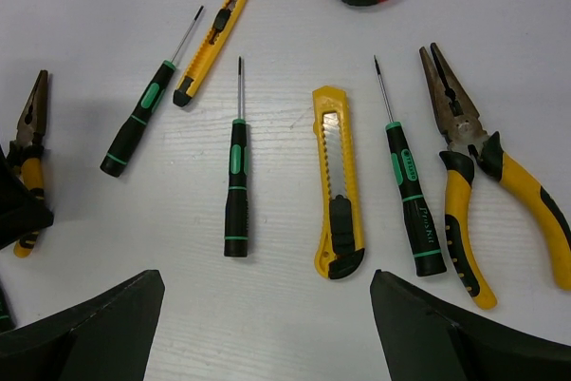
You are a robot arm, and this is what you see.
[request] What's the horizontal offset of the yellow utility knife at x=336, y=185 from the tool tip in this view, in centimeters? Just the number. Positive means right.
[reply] +4.7
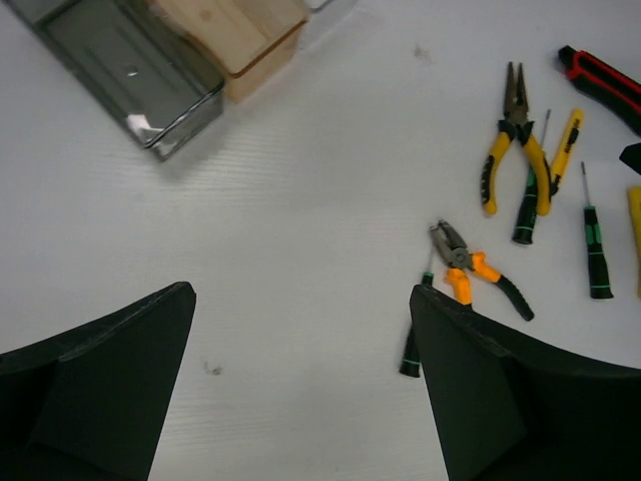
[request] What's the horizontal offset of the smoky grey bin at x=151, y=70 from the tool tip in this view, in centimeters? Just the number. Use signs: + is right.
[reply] -13.1
